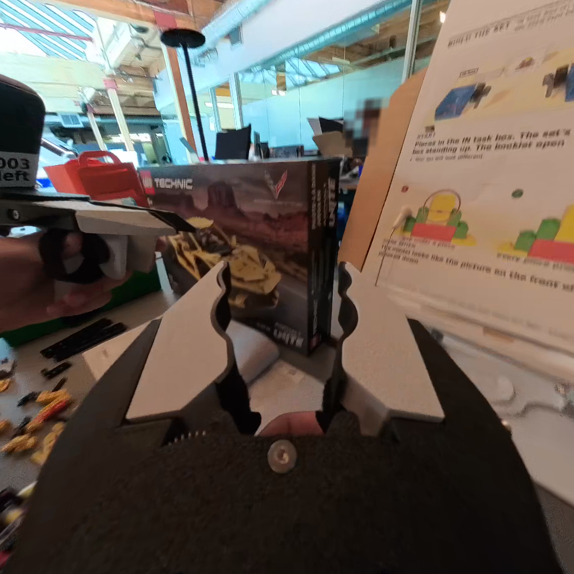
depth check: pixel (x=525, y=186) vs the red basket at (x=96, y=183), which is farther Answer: The red basket at (x=96, y=183).
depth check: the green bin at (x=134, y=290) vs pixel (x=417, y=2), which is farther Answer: Pixel (x=417, y=2).
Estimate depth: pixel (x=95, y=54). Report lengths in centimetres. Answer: 461.0 centimetres.
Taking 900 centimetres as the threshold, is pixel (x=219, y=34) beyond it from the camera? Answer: No.
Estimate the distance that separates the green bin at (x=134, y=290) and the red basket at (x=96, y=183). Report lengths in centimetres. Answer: 94.1 centimetres.
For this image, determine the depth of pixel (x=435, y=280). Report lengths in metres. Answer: 0.222 metres.
